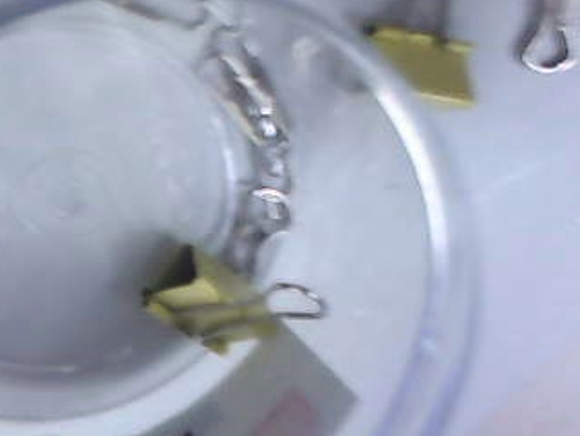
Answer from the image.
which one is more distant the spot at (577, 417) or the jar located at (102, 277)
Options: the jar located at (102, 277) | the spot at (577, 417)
the spot at (577, 417)
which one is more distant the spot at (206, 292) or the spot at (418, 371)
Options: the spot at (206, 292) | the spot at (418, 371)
the spot at (418, 371)
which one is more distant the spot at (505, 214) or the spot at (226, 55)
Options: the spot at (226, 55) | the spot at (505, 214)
the spot at (505, 214)
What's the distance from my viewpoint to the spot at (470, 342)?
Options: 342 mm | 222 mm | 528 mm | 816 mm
222 mm
